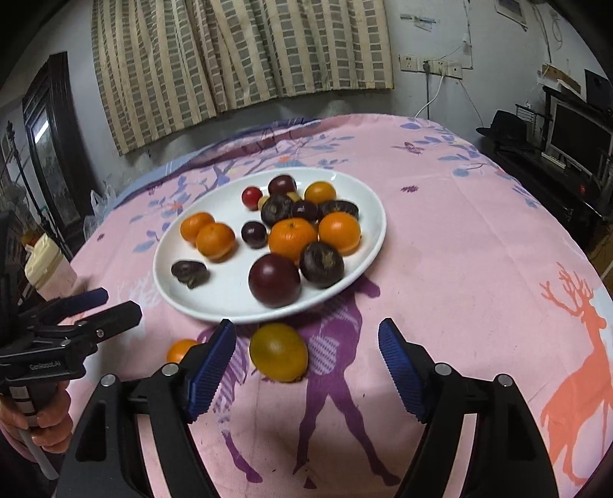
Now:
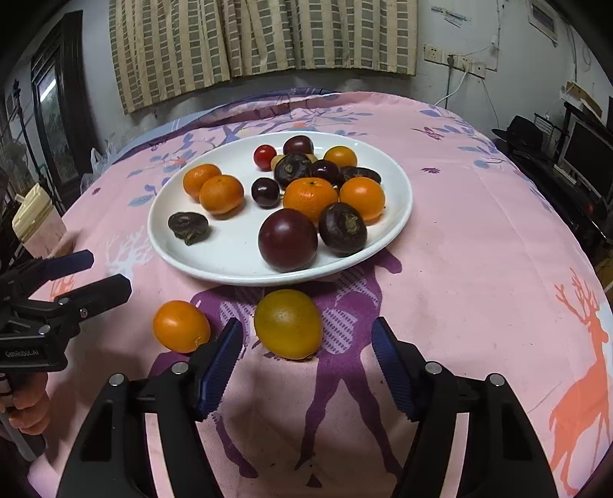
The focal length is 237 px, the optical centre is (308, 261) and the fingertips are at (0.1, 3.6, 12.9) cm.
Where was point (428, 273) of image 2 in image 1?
[406, 293]
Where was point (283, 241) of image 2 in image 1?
[269, 281]
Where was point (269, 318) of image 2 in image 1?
[261, 348]
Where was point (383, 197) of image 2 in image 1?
[358, 228]
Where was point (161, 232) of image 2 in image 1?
[166, 279]
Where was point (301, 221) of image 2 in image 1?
[283, 262]
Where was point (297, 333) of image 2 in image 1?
[285, 360]
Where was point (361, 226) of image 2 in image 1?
[338, 259]
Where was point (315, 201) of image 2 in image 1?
[294, 242]
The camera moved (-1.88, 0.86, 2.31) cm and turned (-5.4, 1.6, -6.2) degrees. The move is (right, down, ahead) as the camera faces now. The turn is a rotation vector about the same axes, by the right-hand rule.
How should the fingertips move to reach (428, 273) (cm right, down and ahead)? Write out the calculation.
In image 1: (406, 293)
Lens distortion: too large to triangulate
Depth ~ 16.4 cm
Right of the camera ~ 9.2 cm
Down from the camera ~ 0.9 cm
From the fingertips = (right, down, depth) - fingertips = (9.2, 0.9, 16.4) - (0.1, 3.6, 12.9) = (9.1, -2.7, 3.5) cm
Between the fingers? no
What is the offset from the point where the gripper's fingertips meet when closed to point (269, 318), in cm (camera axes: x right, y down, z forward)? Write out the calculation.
In image 1: (261, 348)
Lens distortion: too large to triangulate
Depth ~ 12.0 cm
Right of the camera = (x - centre x) * depth / focal length = (269 - 308) * 12.0 / 237 = -2.0 cm
Down from the camera = (y - centre y) * depth / focal length = (318 - 261) * 12.0 / 237 = 2.9 cm
From the fingertips = (right, down, depth) - fingertips = (-2.0, 2.9, 12.0) - (0.1, 3.6, 12.9) = (-2.1, -0.7, -0.9) cm
Between the fingers? maybe
